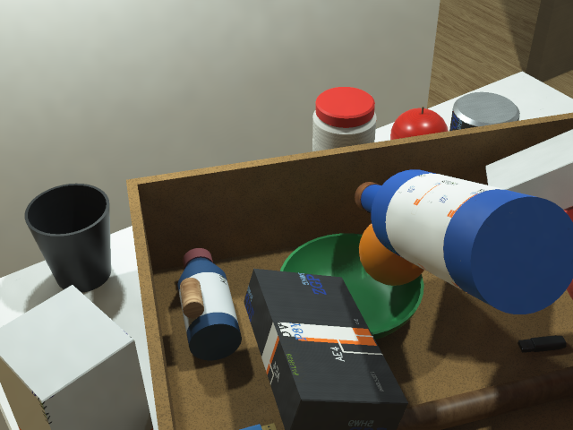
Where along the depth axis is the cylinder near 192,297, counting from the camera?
68.3cm
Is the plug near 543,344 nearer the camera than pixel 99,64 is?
Yes
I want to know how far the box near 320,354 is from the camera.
59.2cm
